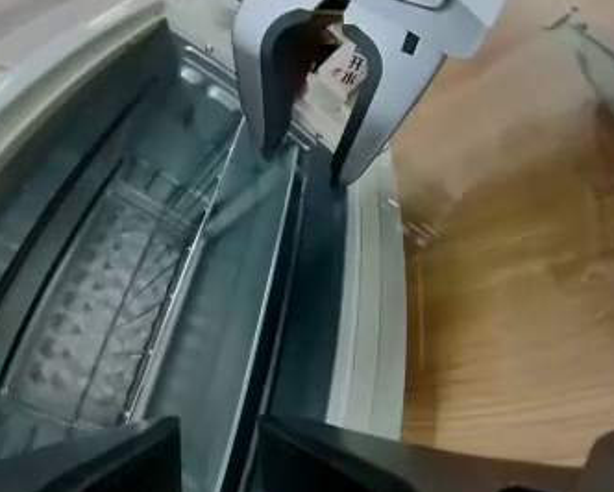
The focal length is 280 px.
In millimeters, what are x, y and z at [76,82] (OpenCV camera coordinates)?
(-106, -88, 100)

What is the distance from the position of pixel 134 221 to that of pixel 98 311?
0.133 m

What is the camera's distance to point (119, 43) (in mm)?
126

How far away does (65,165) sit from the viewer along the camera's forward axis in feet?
0.401

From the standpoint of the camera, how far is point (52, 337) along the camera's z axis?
0.670 feet

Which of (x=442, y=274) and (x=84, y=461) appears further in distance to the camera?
(x=442, y=274)

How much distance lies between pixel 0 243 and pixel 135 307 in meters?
0.235

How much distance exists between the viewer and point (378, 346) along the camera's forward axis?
16.6 centimetres

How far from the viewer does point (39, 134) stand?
0.283 ft

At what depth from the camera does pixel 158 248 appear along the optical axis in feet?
1.113

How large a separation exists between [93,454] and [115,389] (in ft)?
0.889

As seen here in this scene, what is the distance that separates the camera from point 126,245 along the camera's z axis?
1.010ft

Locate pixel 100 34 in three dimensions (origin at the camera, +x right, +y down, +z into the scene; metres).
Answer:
(-0.104, -0.127, 0.112)

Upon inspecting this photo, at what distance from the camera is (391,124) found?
14.4cm

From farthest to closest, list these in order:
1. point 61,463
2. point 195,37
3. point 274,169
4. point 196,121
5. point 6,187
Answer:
point 274,169, point 196,121, point 195,37, point 6,187, point 61,463

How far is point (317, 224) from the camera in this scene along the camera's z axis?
270 millimetres

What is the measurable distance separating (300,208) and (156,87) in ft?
0.584

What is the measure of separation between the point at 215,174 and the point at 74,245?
0.190 m

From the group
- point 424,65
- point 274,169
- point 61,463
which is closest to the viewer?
point 61,463

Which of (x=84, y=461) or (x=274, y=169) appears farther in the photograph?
(x=274, y=169)

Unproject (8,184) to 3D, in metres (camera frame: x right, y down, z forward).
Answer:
(-0.122, -0.032, 0.075)

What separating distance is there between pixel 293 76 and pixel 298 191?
0.145 meters

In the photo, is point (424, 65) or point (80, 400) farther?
point (80, 400)
